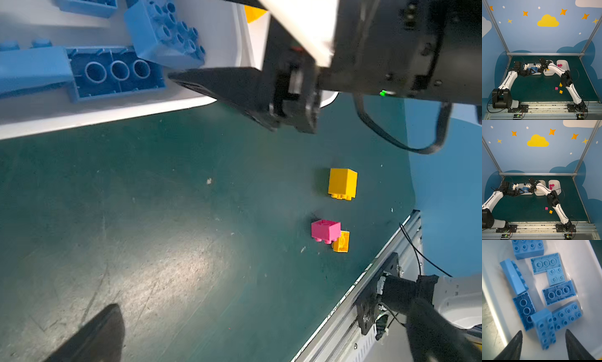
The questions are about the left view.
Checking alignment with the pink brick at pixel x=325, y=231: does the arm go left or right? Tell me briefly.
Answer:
Right, judging by the image.
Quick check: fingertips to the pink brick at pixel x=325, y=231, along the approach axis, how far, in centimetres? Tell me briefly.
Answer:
24.0 centimetres more.
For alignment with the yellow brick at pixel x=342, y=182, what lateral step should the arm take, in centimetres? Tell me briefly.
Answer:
Around 12.3 centimetres right.
